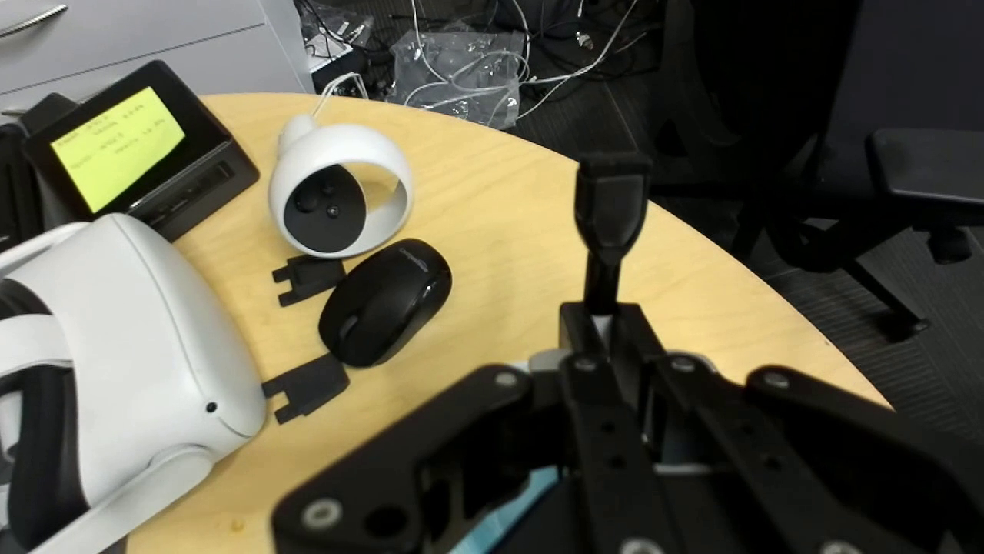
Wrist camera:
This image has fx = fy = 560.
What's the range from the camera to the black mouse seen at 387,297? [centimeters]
Maybe 35.4 centimetres.
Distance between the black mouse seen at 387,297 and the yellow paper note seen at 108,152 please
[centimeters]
approx 22.3 centimetres
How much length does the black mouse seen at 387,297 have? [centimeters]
9.3 centimetres.
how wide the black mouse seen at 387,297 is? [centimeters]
Roughly 5.8 centimetres.
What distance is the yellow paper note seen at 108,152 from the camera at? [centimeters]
I'd estimate 38.7 centimetres.
